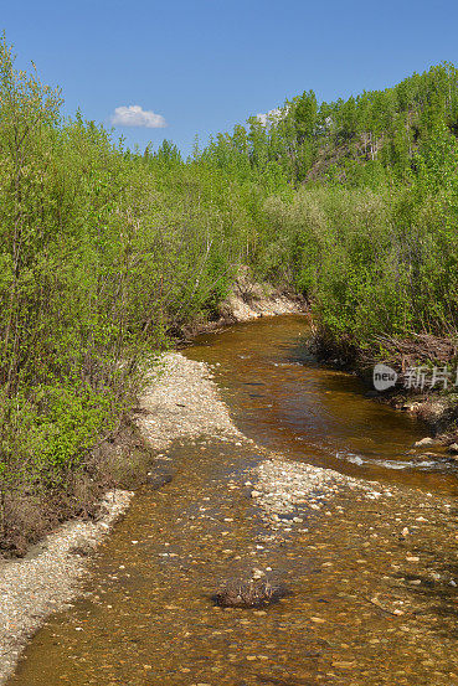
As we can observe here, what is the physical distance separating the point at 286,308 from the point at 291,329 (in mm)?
11087

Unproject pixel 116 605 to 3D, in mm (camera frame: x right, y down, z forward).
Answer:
(-2118, 4933, 12952)

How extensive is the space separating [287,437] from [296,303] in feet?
126

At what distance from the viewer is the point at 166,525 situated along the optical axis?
1690 centimetres

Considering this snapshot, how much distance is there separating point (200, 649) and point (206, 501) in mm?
7074

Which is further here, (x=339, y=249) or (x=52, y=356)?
(x=339, y=249)

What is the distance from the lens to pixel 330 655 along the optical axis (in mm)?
10951

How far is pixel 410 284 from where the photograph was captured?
29.7m

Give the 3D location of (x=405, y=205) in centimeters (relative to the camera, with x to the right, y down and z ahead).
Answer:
(799, -623, 3202)

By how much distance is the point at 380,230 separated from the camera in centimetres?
3349

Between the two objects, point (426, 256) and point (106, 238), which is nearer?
point (106, 238)

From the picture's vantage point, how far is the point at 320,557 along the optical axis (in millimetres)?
14868

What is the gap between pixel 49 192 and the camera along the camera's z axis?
16687 millimetres

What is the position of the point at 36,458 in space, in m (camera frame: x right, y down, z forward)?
(-3.99, 2.40, 14.49)

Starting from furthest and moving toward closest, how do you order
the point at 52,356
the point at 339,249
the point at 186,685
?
the point at 339,249, the point at 52,356, the point at 186,685

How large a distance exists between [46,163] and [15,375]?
5.07m

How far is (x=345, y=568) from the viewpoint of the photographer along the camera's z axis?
14.2 m

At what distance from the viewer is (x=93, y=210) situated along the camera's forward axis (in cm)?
1866

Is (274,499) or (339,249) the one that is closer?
(274,499)

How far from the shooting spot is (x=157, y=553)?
15289 millimetres

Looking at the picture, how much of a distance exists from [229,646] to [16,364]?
8148 millimetres

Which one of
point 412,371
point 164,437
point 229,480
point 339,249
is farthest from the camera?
point 339,249

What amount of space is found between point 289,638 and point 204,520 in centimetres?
577
